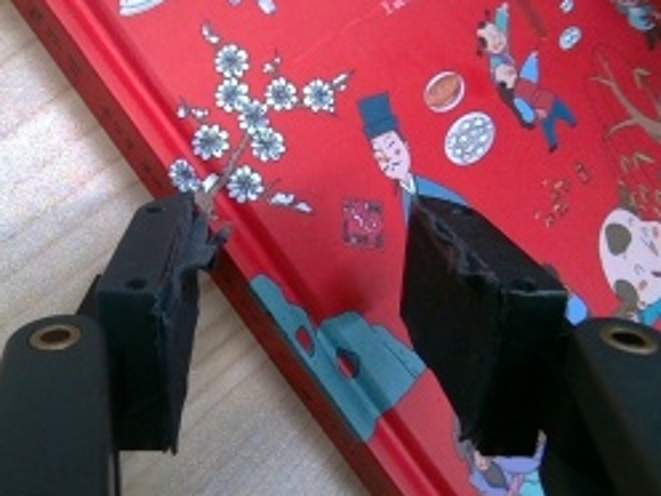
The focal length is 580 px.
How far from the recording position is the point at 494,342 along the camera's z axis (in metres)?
0.073

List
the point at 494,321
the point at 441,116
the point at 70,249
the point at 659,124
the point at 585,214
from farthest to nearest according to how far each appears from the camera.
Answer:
the point at 659,124 > the point at 585,214 > the point at 441,116 > the point at 70,249 > the point at 494,321

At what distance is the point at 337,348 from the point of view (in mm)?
103

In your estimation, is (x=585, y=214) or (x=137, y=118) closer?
(x=137, y=118)

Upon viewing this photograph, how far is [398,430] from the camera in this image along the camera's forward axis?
0.107 m

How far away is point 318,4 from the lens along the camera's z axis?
0.375 ft

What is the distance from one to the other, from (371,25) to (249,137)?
0.041m

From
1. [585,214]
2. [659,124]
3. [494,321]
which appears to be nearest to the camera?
[494,321]

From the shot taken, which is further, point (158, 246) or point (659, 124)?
point (659, 124)

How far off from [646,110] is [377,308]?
0.392ft

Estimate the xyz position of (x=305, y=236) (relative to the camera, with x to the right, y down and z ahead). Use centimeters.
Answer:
(-0.5, -0.2, 10.3)

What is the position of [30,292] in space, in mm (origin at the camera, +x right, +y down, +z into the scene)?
(-51, 8, 92)

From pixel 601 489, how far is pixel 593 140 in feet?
0.383

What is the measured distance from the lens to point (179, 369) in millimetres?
74

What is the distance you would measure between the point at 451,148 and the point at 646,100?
85mm

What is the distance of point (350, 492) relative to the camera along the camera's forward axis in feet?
0.385

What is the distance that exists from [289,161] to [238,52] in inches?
0.86

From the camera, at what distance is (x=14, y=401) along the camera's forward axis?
0.053 metres

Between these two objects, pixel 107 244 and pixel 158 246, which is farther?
pixel 107 244

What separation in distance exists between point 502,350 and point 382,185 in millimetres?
50

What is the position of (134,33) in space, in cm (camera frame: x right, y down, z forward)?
(-3.3, -3.6, 9.3)

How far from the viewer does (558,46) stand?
0.162m

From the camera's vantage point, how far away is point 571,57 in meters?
0.164
